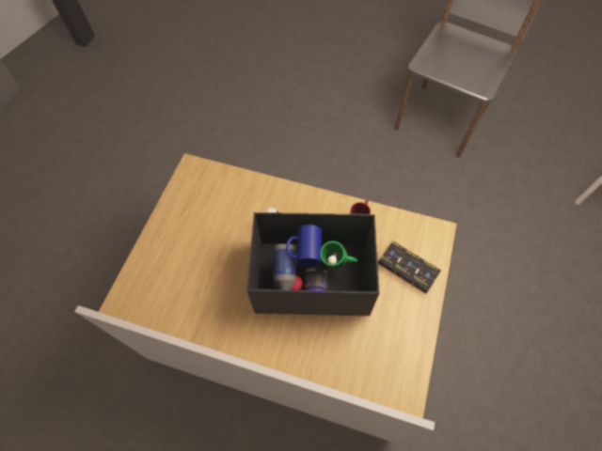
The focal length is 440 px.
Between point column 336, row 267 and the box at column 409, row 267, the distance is 0.3 m.
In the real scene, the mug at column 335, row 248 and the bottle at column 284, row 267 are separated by 0.2 m, point to point.
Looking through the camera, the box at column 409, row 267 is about 1.5 m away.
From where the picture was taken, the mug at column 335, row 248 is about 1.5 m away.
